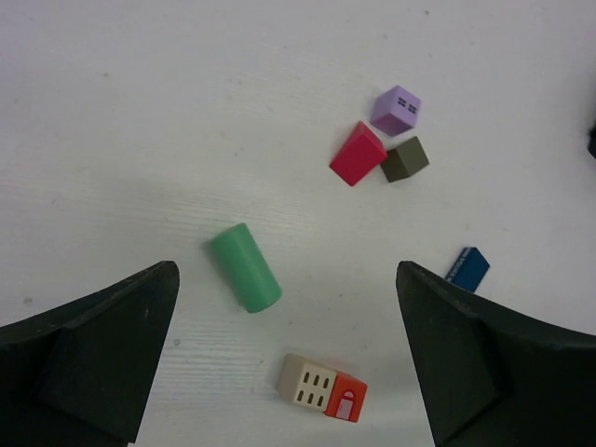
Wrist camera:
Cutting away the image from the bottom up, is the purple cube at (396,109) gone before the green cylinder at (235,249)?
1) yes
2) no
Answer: 2
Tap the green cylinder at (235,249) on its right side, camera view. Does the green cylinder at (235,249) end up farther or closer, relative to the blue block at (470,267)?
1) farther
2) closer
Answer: 1
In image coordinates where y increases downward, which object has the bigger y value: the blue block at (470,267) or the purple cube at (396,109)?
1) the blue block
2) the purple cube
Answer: 1
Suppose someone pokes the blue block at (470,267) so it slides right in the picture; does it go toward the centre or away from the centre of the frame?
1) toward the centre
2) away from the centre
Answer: 2
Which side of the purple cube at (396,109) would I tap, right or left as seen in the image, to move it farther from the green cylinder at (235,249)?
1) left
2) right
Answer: 1
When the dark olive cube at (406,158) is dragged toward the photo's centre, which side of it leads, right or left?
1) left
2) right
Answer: 1
